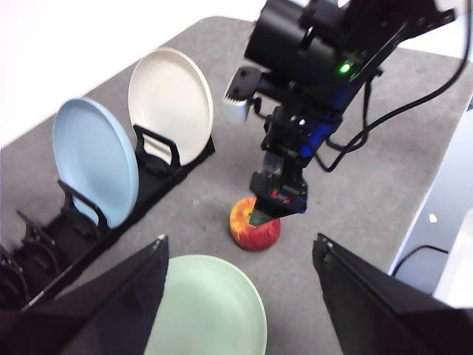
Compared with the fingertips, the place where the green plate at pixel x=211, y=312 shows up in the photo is lower.
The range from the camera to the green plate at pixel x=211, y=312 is 42 cm.
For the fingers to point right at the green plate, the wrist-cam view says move down.
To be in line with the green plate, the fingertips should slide 4 cm left.
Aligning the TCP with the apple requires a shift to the right.
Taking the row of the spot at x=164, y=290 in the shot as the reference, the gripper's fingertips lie above it.
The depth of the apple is 44 cm.
